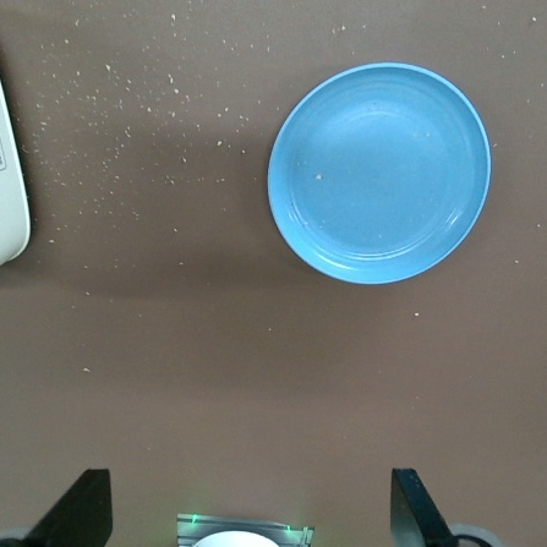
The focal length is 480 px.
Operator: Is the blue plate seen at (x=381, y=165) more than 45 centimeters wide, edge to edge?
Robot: no
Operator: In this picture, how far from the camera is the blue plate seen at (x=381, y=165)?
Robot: Approximately 43.7 centimeters.
